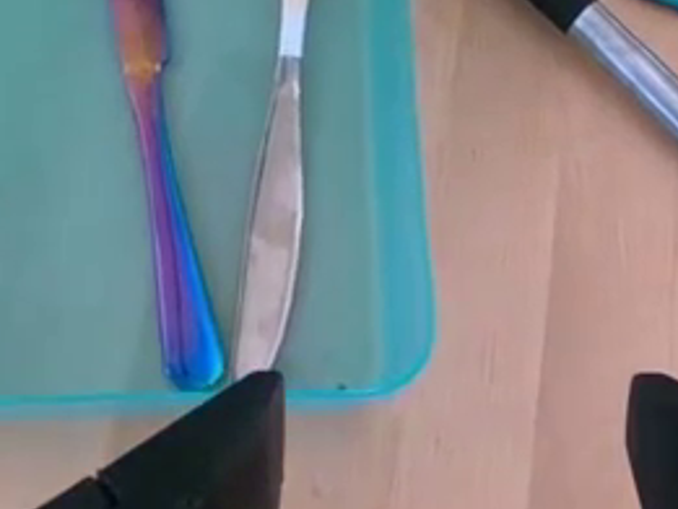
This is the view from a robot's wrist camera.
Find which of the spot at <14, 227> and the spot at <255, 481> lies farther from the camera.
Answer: From the camera's viewpoint, the farther of the spot at <14, 227> and the spot at <255, 481> is the spot at <14, 227>.
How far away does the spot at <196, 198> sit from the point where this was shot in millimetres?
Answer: Measured from the camera, the spot at <196, 198> is 313 millimetres away.
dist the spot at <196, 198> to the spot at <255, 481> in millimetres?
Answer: Between the spot at <196, 198> and the spot at <255, 481>, the distance is 232 millimetres.
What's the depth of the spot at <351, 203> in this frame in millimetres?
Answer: The spot at <351, 203> sits 315 millimetres from the camera.
